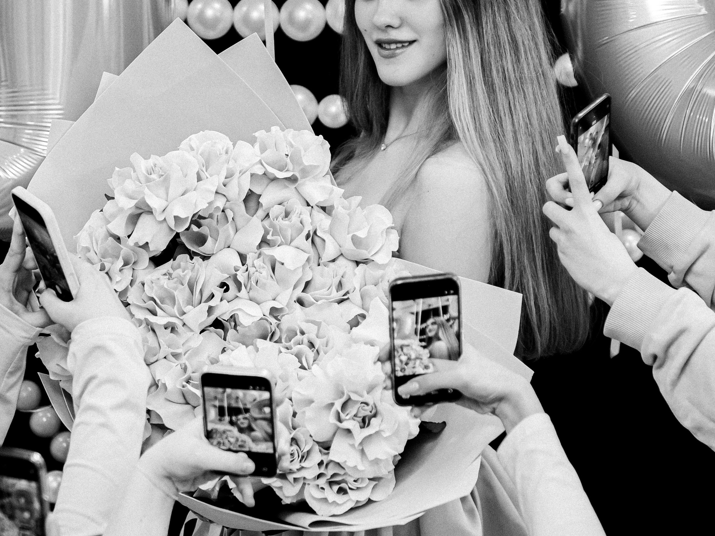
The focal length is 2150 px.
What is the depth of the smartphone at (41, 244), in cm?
231.0
